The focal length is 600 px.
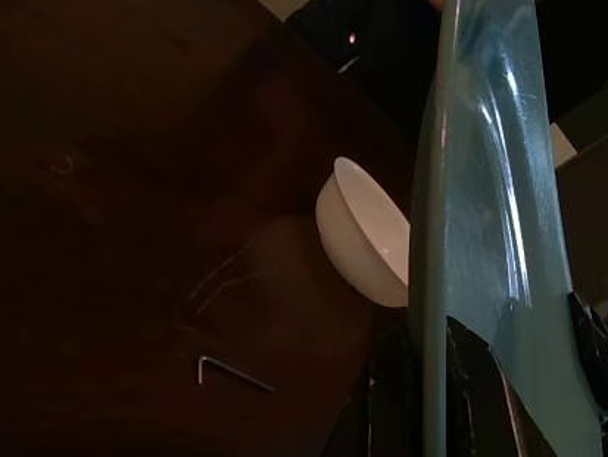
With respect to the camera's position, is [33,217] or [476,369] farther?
[33,217]

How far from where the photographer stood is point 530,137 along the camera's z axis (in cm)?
21.1

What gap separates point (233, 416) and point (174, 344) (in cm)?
4.4

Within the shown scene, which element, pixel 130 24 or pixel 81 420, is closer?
pixel 81 420

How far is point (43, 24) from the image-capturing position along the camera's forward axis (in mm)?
356

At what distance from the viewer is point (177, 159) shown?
39.2cm

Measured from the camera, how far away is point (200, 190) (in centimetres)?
39.3

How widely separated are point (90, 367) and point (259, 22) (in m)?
0.647

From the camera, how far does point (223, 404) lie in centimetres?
28.2

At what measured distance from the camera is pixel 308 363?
1.217 ft

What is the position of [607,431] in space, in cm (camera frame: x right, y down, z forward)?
(12.4, 8.3, 22.5)

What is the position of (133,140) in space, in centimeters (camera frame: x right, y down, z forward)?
(-9.9, -5.1, 36.1)

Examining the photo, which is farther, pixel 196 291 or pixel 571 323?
pixel 196 291

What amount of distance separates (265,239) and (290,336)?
8.2 centimetres

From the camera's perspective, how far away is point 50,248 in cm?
25.5

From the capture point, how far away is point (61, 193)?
0.920 ft

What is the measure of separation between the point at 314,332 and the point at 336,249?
93 millimetres

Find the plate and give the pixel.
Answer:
(486,217)
